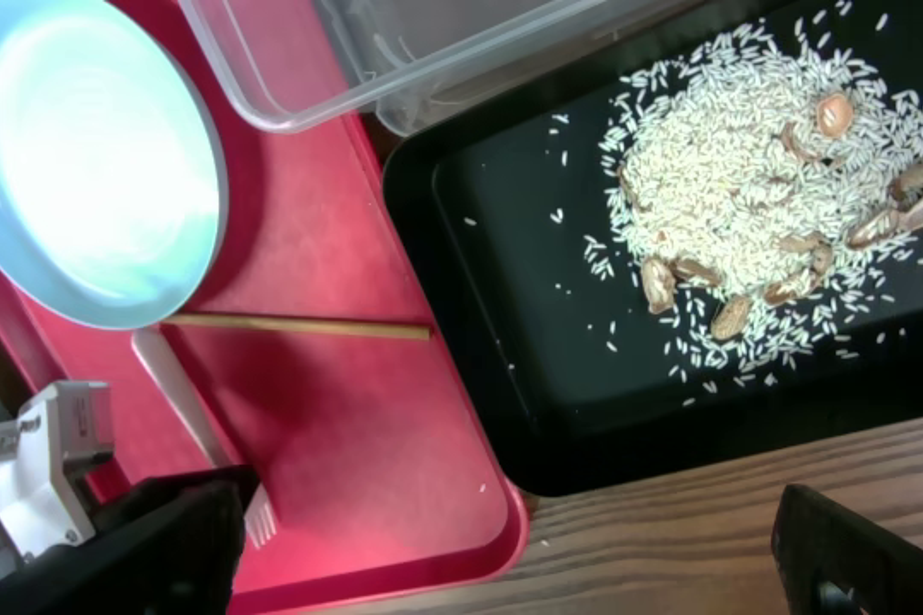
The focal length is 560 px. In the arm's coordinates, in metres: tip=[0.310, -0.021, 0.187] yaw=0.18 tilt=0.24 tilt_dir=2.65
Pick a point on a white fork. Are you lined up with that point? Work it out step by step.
White fork: at (158, 357)
Spot straight below the gripper: (581, 271)
Gap right in the picture ≈ -0.259 m
Gap up in the picture ≈ -0.069 m
Picture right, in the arm's axes = (cos(yaw), sin(yaw)) = (cos(0.18), sin(0.18)) = (0.984, 0.179)
Picture up, in the arm's axes = (-sin(yaw), cos(yaw)) = (-0.179, 0.984)
Move = gap right × picture right + gap up × picture up = -0.259 × (0.984, 0.179) + (-0.069) × (-0.179, 0.984) = (-0.243, -0.114) m
Target = tip + move = (0.310, -0.021) + (-0.243, -0.114) = (0.067, -0.135) m
Distance to move = √((-0.243)² + (-0.114)²) = 0.268 m
Lined up (within 0.02 m)? 0.268 ≥ 0.02, so no
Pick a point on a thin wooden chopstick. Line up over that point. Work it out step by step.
Thin wooden chopstick: at (226, 322)
Spot straight below the gripper: (581, 271)
Gap right in the picture ≈ -0.209 m
Gap up in the picture ≈ -0.042 m
Picture right, in the arm's axes = (cos(yaw), sin(yaw)) = (cos(0.18), sin(0.18)) = (0.984, 0.179)
Picture up, in the arm's axes = (-sin(yaw), cos(yaw)) = (-0.179, 0.984)
Move = gap right × picture right + gap up × picture up = -0.209 × (0.984, 0.179) + (-0.042) × (-0.179, 0.984) = (-0.198, -0.079) m
Target = tip + move = (0.310, -0.021) + (-0.198, -0.079) = (0.112, -0.100) m
Distance to move = √((-0.198)² + (-0.079)²) = 0.213 m
Lined up before the move (within 0.02 m)? 0.213 ≥ 0.02, so no
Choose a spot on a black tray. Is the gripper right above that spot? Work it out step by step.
Black tray: at (590, 424)
Spot straight below the gripper: (581, 271)
Gap right in the picture ≈ 0.009 m
Gap up in the picture ≈ -0.085 m
Picture right, in the arm's axes = (cos(yaw), sin(yaw)) = (cos(0.18), sin(0.18)) = (0.984, 0.179)
Picture up, in the arm's axes = (-sin(yaw), cos(yaw)) = (-0.179, 0.984)
Move = gap right × picture right + gap up × picture up = 0.009 × (0.984, 0.179) + (-0.085) × (-0.179, 0.984) = (0.024, -0.082) m
Target = tip + move = (0.310, -0.021) + (0.024, -0.082) = (0.334, -0.103) m
Distance to move = √(0.024² + (-0.082)²) = 0.085 m
Lined up (within 0.02 m)? 0.085 ≥ 0.02, so no
